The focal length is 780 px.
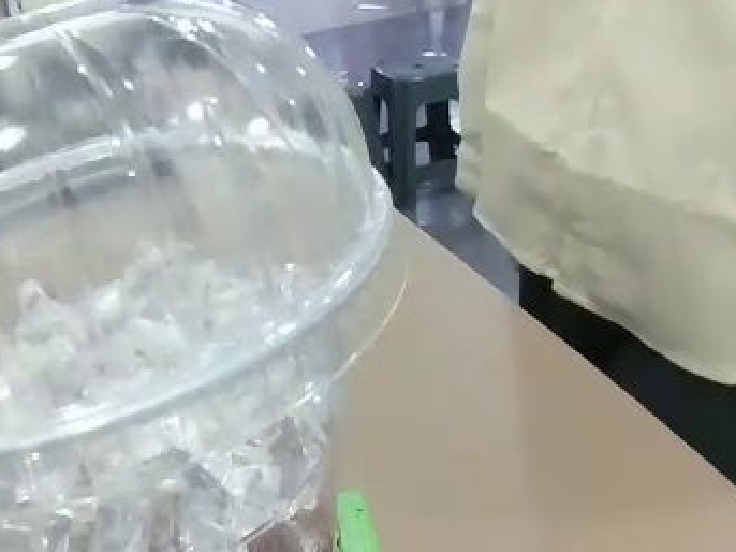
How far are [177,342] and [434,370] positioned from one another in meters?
0.33

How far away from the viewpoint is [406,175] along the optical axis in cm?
237.6

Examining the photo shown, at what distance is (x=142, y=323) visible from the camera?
3.30 inches

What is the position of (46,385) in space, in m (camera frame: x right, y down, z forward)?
(-0.035, 0.012, 0.080)

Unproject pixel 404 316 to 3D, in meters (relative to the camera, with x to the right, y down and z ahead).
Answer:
(0.021, 0.023, 0.447)

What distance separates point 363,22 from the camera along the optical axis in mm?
4483

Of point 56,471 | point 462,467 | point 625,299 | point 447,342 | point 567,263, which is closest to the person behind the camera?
point 56,471

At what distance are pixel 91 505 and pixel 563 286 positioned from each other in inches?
19.64

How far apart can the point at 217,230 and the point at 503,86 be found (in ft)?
1.68

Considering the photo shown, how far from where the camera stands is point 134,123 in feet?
0.29

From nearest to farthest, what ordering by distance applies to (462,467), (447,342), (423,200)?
(462,467) → (447,342) → (423,200)

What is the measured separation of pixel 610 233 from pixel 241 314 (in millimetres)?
440

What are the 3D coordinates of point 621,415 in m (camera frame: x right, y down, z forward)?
(0.124, 0.066, 0.362)

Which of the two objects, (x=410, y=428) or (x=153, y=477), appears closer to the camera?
(x=153, y=477)

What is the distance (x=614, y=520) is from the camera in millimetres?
308

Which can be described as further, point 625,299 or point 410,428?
point 625,299

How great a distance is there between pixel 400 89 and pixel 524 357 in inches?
77.34

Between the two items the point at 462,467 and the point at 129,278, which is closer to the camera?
the point at 129,278

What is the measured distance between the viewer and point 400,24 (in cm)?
439.7

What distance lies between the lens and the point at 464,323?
43.7 centimetres

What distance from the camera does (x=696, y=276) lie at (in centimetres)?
44.2

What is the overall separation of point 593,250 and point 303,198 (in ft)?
1.48

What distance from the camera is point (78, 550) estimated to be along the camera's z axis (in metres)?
0.08
